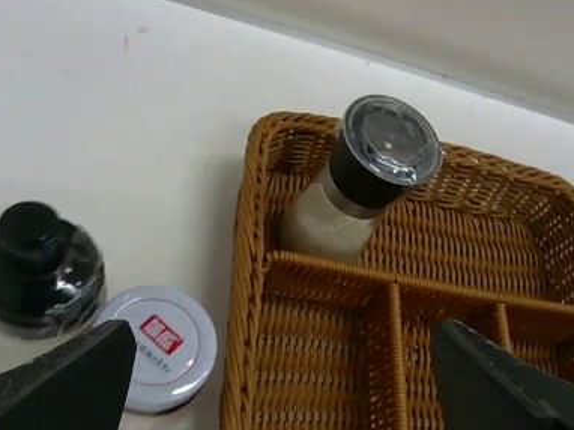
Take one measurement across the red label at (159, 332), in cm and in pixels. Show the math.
Actual span ~ 2.1 cm
Opposite edges: (147, 320), (177, 350)
Span in the image = sqrt((177 - 147)**2 + (350 - 320)**2) = 42 px
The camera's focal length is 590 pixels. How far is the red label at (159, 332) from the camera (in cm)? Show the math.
Distance = focal length * actual span / span in the image = 590 * 2.1 / 42 = 29.5 cm
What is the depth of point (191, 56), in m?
0.502
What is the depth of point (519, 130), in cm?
60.1
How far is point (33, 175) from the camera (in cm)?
40.6
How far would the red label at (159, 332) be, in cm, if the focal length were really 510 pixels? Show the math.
Distance = focal length * actual span / span in the image = 510 * 2.1 / 42 = 25.5 cm
